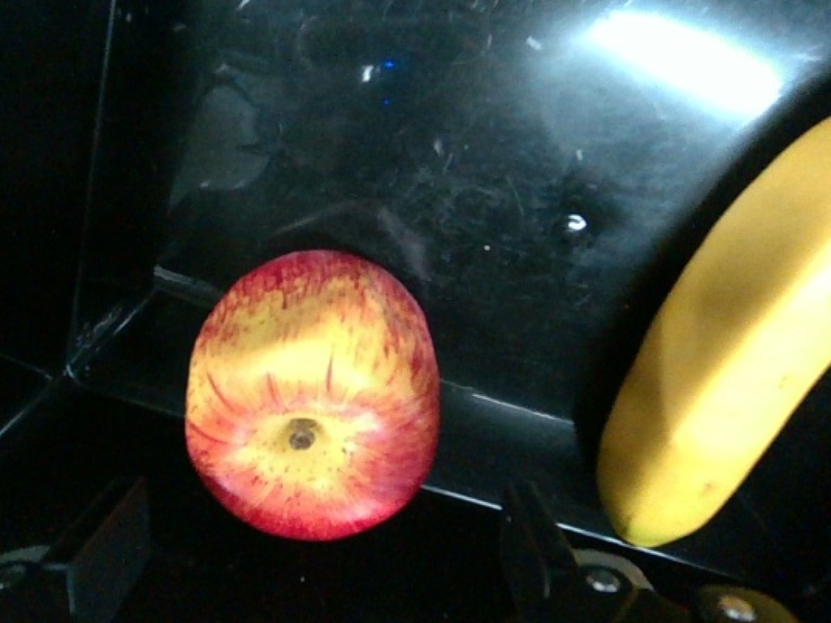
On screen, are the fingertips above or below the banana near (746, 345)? below
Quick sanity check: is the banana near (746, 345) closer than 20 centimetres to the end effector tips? yes
